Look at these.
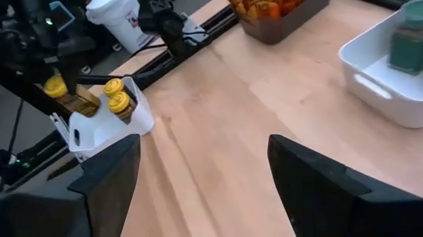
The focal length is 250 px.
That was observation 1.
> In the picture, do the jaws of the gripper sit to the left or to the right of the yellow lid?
right
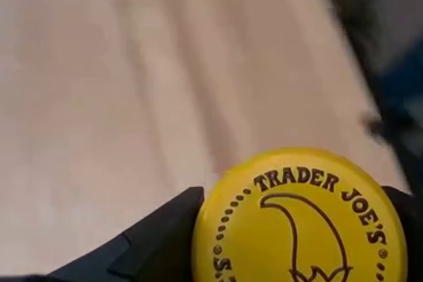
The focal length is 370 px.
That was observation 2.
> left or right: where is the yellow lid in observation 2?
right
